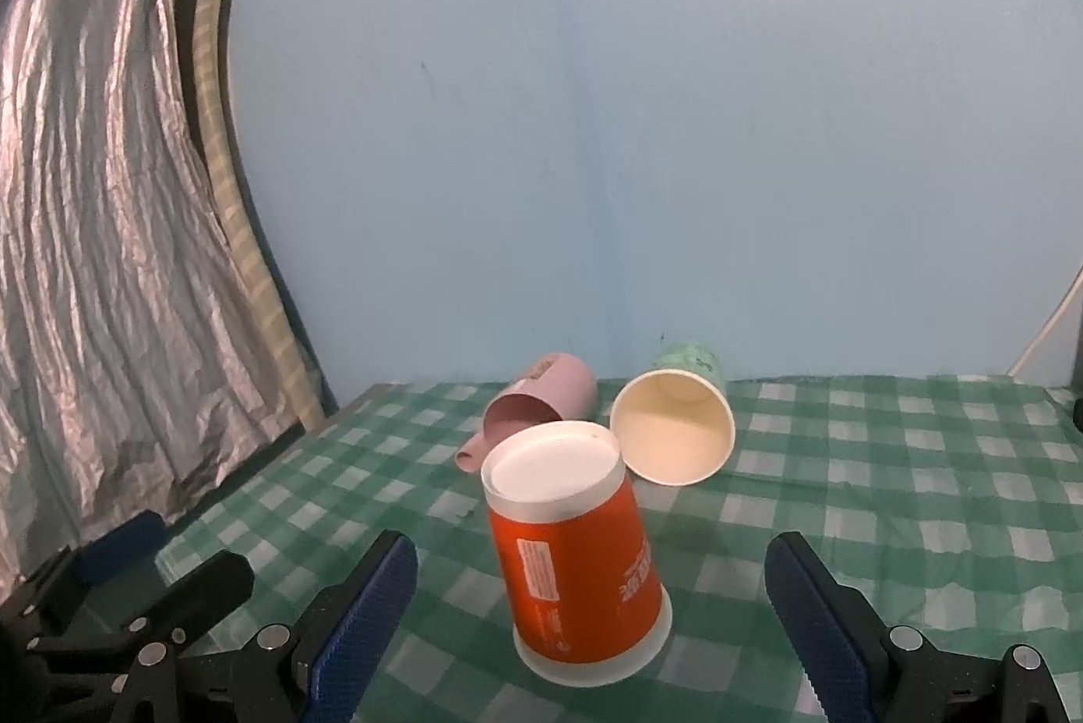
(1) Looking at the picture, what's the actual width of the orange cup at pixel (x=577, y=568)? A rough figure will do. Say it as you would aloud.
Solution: six centimetres
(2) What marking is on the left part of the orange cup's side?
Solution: A white barcode label
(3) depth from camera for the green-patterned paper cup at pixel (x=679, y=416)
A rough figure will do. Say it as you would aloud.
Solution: thirty-eight centimetres
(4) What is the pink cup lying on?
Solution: The pink cup is lying on the tablecloth.
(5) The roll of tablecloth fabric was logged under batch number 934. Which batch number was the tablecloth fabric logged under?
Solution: The tablecloth fabric was logged under batch number 934.
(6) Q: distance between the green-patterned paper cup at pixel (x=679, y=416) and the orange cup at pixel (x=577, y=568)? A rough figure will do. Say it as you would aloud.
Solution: twenty-two centimetres
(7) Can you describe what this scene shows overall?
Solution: A black and blue gripper is open in front of a table covered with a checked cloth. An upside-down orange and white cup stands on the cloth, with a pink cup and a green cup lying on their sides behind it. A light blue wall is in the background, and a shiny silver sheet hangs on the left.
